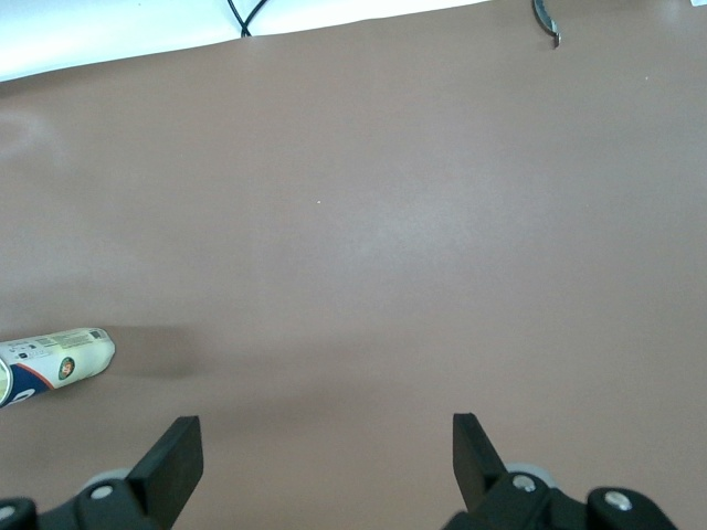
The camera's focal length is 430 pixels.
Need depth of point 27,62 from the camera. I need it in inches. 26.0 in.
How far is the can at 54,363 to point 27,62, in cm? 48.2 cm.
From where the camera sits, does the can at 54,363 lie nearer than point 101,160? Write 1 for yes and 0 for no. 1
